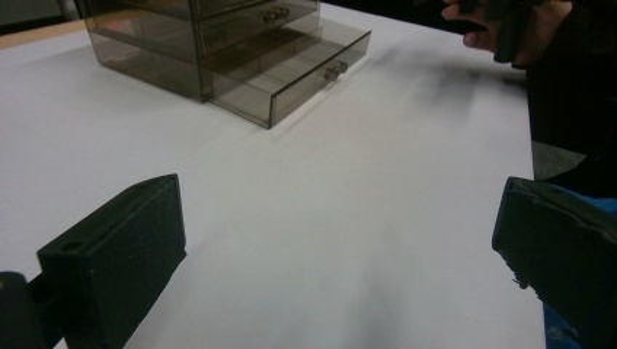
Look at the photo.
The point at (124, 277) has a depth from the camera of 2.6 inches.
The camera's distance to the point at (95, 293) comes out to 2.3 inches.
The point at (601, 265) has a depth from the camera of 2.4 inches.
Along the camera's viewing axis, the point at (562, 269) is 2.7 inches out.
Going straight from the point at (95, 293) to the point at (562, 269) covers 3.7 inches.
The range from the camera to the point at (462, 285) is 6.7 inches.
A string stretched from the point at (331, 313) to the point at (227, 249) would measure 2.5 inches.
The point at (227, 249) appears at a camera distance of 6.7 inches.
